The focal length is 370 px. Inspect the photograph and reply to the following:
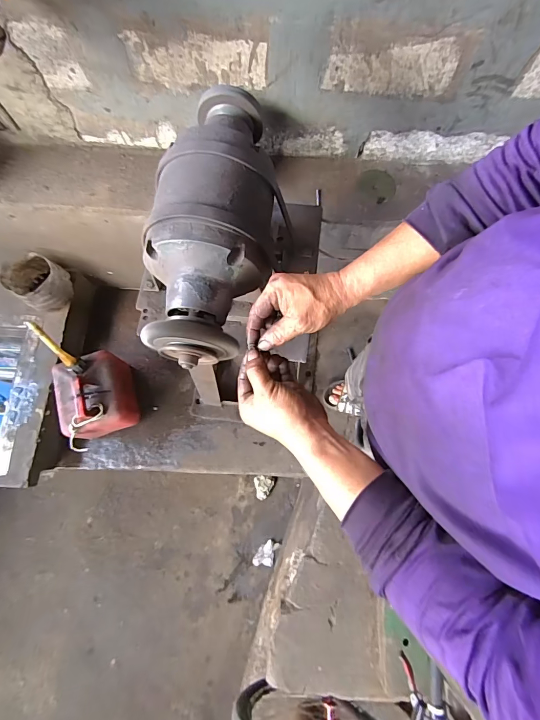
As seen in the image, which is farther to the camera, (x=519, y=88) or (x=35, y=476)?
(x=35, y=476)

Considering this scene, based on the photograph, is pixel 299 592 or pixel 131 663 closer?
pixel 299 592

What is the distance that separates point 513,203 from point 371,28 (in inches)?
23.17

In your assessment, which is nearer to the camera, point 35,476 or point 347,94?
point 347,94

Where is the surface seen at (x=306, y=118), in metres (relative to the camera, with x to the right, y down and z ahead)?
(0.090, -0.596, 0.870)

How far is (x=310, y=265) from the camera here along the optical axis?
0.660m

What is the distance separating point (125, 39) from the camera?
0.720 meters

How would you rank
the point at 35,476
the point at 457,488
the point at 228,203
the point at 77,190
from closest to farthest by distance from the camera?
1. the point at 457,488
2. the point at 228,203
3. the point at 77,190
4. the point at 35,476

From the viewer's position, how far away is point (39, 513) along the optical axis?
2.015 meters

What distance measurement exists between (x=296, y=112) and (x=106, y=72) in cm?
43.8

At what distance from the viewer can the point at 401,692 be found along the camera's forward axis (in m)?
1.122

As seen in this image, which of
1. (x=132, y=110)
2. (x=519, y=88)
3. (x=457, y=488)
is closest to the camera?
(x=457, y=488)

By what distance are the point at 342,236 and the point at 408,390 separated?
82.5cm

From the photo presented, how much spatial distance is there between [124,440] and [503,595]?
1257mm

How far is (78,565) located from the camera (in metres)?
1.959

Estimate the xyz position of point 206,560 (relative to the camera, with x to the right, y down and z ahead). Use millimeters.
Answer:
(-324, 1016, 1959)

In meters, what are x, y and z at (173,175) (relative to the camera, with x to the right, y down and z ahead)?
(-0.119, -0.230, 0.445)

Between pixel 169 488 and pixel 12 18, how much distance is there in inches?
75.12

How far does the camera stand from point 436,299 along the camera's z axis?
0.979 ft

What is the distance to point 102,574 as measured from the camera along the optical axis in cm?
193.6

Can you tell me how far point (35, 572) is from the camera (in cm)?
196.6

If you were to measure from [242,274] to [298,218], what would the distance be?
0.280 m

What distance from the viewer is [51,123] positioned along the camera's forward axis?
0.921 meters
